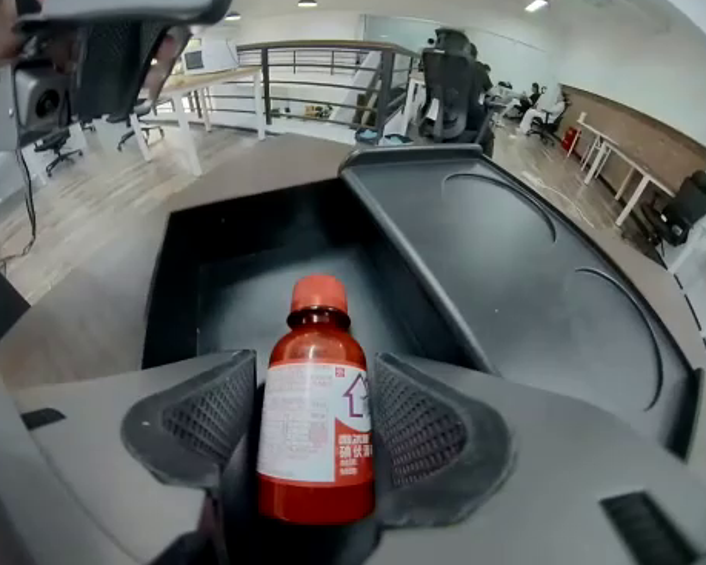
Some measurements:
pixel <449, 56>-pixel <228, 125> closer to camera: pixel <449, 56>
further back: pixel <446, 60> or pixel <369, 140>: pixel <369, 140>
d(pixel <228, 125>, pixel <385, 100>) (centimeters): 244
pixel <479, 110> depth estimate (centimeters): 152
